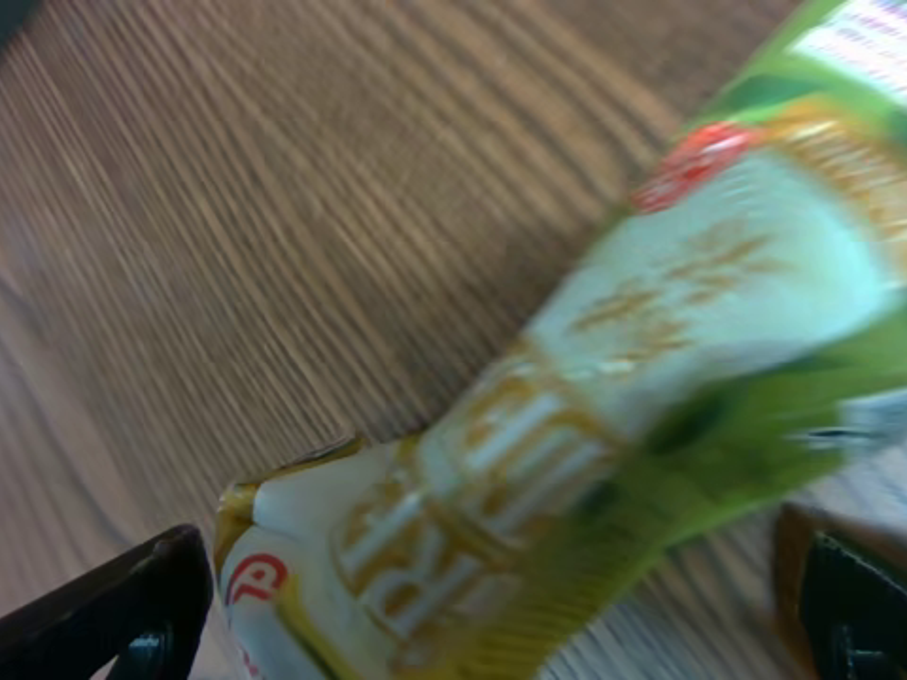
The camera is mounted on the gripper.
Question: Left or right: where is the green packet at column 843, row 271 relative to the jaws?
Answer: Right

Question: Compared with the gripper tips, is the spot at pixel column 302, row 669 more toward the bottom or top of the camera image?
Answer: Bottom

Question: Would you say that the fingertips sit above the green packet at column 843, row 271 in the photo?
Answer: No

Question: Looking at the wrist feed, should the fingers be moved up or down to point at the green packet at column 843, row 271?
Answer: Up

